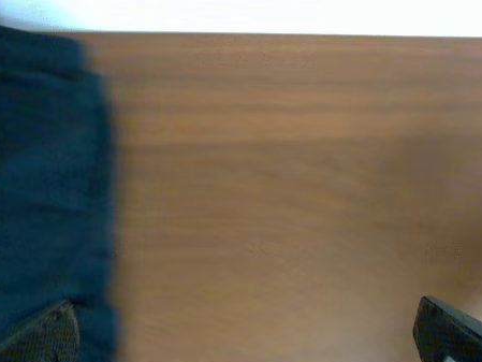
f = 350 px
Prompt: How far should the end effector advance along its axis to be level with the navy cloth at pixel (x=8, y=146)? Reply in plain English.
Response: The forward offset of the navy cloth from the gripper's fingertips along the tool axis is 23.3 cm.

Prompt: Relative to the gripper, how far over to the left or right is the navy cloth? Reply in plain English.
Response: The lateral move that lines the hand up with the navy cloth is 22.1 cm to the left.

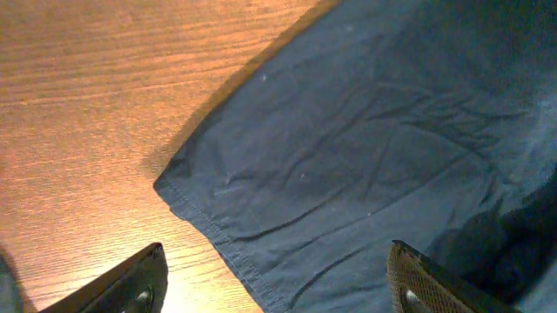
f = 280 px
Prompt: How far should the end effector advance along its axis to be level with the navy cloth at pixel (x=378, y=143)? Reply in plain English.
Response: The forward offset of the navy cloth at pixel (x=378, y=143) from the gripper's fingertips along the tool axis is 14.7 cm.

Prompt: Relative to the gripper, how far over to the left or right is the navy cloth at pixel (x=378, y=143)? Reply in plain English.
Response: The lateral move that lines the hand up with the navy cloth at pixel (x=378, y=143) is 8.3 cm to the right.

